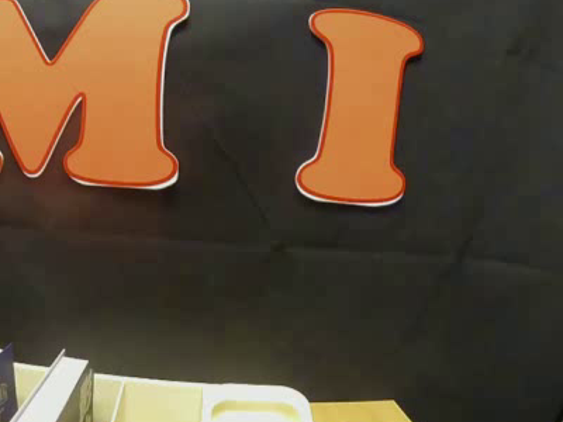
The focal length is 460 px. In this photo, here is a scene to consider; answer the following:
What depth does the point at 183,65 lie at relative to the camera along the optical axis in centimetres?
54.5

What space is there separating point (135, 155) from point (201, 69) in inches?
6.05

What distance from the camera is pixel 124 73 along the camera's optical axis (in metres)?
0.530

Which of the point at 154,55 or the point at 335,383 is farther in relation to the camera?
the point at 335,383

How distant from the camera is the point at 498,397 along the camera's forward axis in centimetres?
73.8

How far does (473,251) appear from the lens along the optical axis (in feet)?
2.199

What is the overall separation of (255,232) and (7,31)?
471 millimetres

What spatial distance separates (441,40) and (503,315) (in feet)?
1.655

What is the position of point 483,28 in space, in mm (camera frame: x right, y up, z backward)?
(338, 326, -608)

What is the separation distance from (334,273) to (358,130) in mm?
228

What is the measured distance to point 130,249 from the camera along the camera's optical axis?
0.587 metres

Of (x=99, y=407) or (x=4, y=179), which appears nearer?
(x=99, y=407)

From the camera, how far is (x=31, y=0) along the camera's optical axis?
0.495 metres

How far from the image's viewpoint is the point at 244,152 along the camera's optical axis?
0.582 metres

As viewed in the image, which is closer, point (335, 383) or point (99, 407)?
point (99, 407)

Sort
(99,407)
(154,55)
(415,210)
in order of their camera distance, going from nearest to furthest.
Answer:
(99,407) → (154,55) → (415,210)

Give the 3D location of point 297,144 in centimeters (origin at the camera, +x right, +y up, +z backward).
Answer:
(2.4, 9.9, -59.2)

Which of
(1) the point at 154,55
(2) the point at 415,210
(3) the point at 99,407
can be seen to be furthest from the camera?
(2) the point at 415,210

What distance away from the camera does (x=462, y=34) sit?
1.979 ft

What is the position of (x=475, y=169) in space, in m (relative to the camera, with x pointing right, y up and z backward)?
(0.300, 0.078, -0.646)

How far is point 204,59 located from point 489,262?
0.543m

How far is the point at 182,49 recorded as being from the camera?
54.0 cm

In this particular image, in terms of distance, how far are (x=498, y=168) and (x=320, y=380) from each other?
0.475m
